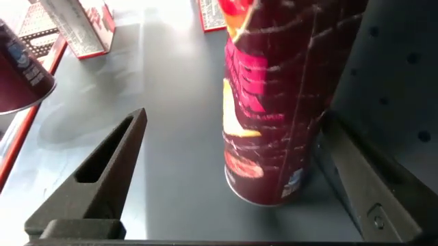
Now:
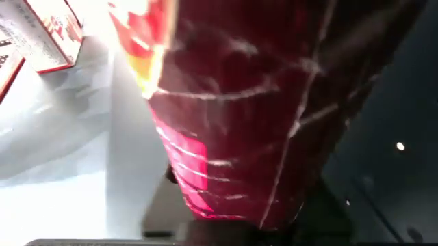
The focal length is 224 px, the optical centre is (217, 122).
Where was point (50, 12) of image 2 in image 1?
[91, 5]
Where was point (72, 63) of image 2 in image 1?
[108, 50]
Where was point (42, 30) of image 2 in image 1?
[85, 20]
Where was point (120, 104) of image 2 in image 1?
[153, 85]
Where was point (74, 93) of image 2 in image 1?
[113, 76]
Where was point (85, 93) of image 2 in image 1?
[123, 76]
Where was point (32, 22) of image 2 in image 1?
[78, 13]
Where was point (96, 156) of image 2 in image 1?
hidden
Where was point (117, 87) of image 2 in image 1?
[147, 71]
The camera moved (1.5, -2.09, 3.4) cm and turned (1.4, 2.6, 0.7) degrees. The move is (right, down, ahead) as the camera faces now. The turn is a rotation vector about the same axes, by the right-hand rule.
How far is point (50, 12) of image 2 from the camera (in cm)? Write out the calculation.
Same point in image 1: (91, 5)
Lens distortion: small
With the camera's turn undone = (91, 5) rotated by (-1.4, -2.6, -0.7) degrees = (78, 10)
Shift in x = 78 - 50 = 28 px
Pixels from centre = 78 - 217 = -139 px
Depth = (focal length * move right - pixels from centre * move ahead) / shift = (224 * 1.5 - (-139) * 3.4) / 28 = (336 - (-472.6)) / 28 = 808.6 / 28 = 28.9 cm
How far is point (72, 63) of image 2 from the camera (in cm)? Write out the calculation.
Same point in image 1: (108, 50)
Lens distortion: small
With the camera's turn undone = (108, 50) rotated by (-1.4, -2.6, -0.7) degrees = (95, 56)
Shift in x = 95 - 72 = 23 px
Pixels from centre = 95 - 217 = -122 px
Depth = (focal length * move right - pixels from centre * move ahead) / shift = (224 * 1.5 - (-122) * 3.4) / 23 = (336 - (-414.8)) / 23 = 750.8 / 23 = 32.6 cm
